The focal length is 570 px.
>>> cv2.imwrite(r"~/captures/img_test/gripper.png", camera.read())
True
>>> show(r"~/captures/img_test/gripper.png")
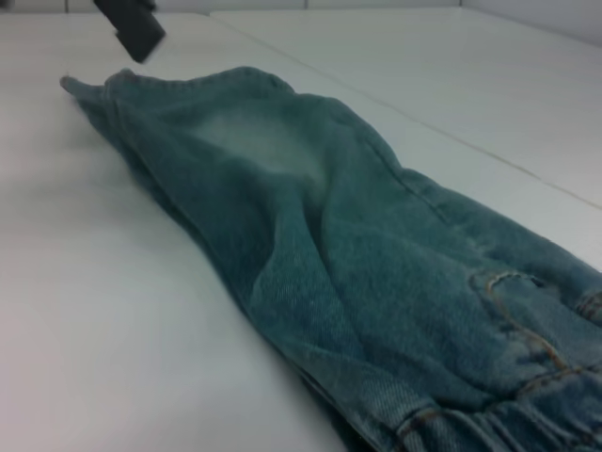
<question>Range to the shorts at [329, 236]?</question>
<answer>32.6 centimetres</answer>
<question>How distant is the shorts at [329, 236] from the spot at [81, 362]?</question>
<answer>14.5 centimetres</answer>
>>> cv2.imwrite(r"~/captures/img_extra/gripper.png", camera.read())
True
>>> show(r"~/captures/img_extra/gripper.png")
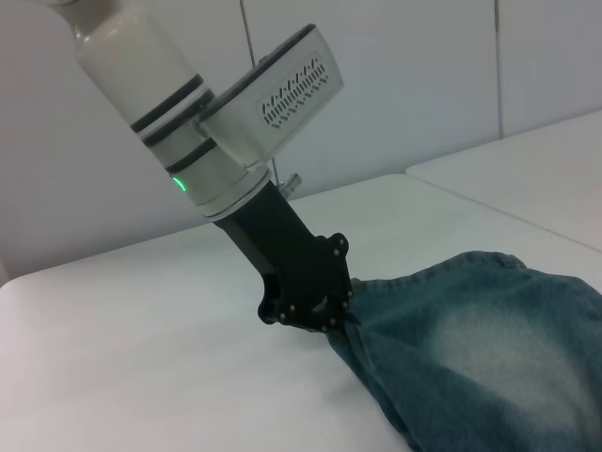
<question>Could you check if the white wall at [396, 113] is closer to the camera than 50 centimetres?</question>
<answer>no</answer>
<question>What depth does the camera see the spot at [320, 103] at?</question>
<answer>36.8 centimetres</answer>
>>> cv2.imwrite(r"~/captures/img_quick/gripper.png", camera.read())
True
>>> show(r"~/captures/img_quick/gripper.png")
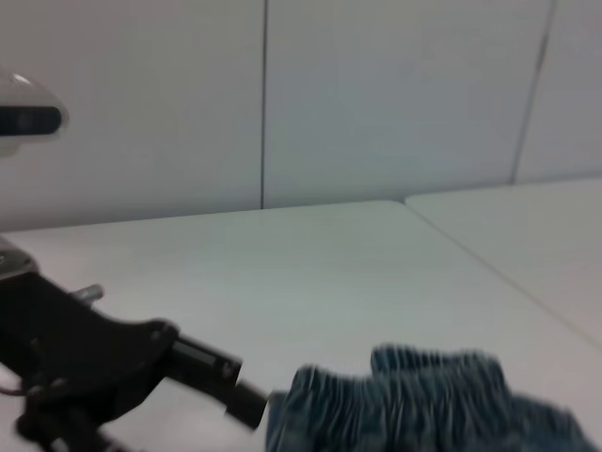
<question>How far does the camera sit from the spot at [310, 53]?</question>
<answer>65.3 centimetres</answer>
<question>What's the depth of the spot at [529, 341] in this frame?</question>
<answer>48.8 centimetres</answer>
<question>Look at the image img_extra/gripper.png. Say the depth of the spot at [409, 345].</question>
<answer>43.3 centimetres</answer>
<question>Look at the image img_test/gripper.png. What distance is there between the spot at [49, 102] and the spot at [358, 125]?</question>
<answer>26.3 centimetres</answer>
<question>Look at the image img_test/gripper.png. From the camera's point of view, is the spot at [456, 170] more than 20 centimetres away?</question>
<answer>yes</answer>
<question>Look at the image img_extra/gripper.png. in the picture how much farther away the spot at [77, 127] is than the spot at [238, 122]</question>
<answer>37.8 centimetres</answer>
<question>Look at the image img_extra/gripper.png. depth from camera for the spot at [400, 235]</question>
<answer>65.7 centimetres</answer>
